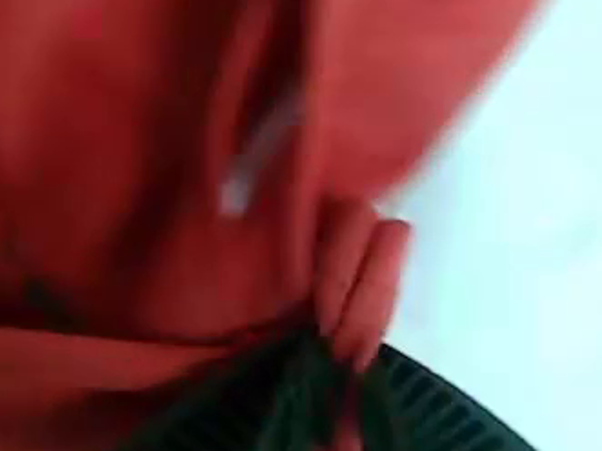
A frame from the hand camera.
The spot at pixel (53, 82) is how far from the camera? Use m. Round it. 0.13 m.
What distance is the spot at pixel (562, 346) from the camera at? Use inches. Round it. 6 in.
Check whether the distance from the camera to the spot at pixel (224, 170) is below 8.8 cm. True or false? False.
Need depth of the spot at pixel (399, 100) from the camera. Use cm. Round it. 13 cm.
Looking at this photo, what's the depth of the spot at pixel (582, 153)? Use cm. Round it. 14 cm.
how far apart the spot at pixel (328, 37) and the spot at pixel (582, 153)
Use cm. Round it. 5 cm.
